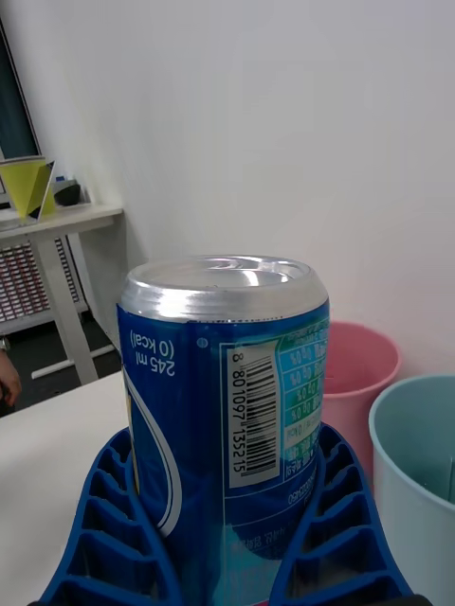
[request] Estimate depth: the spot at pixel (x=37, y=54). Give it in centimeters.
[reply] 189.9 cm.
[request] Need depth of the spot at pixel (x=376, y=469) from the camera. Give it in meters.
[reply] 0.305 m.
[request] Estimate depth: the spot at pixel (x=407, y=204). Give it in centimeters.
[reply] 43.1 cm.
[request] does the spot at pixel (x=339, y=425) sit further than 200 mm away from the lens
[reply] Yes.
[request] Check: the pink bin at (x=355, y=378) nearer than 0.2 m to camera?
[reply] No.
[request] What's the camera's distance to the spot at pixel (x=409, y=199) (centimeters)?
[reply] 42.7 cm.
